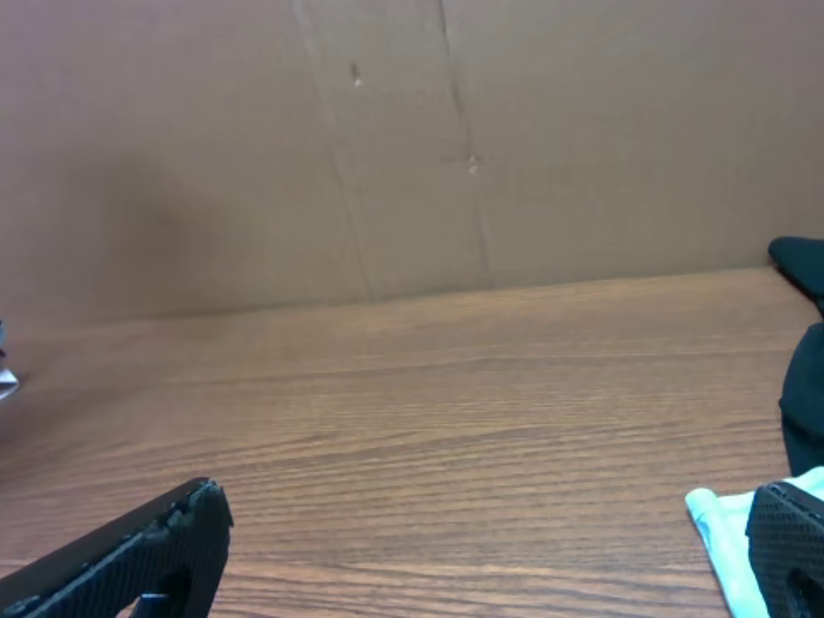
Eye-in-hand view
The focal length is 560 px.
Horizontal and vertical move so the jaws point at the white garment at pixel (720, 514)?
Right by 0.126 m and down by 0.158 m
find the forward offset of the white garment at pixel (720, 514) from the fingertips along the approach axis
Around 0.158 m
